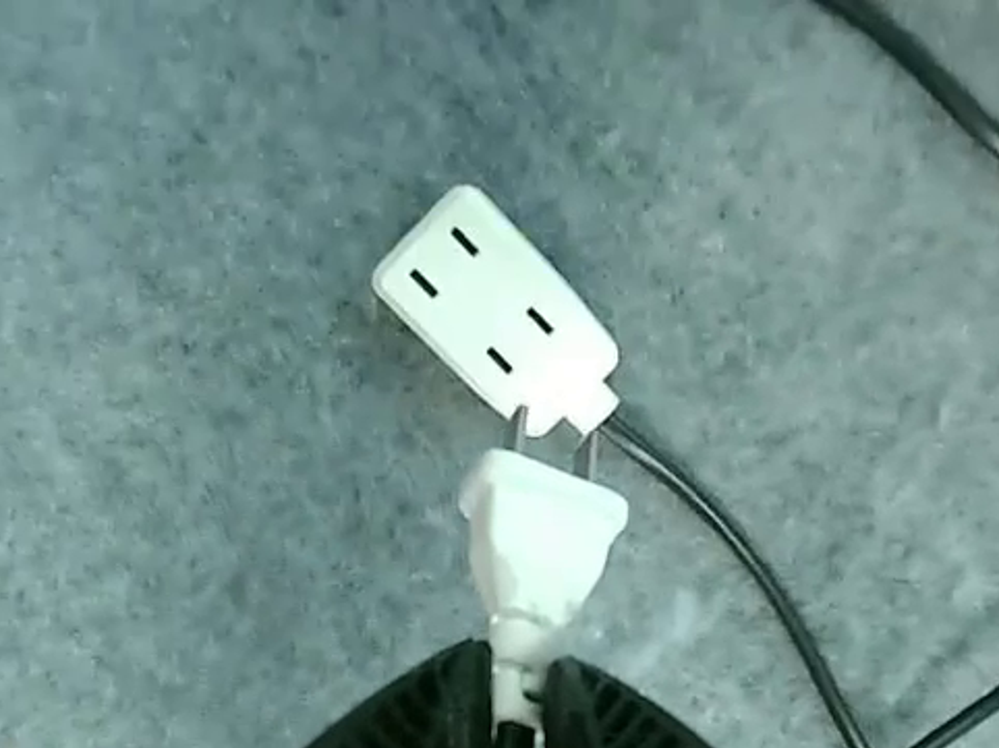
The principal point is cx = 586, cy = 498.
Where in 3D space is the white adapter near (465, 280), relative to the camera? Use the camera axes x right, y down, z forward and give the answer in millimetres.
[-25, -44, 189]
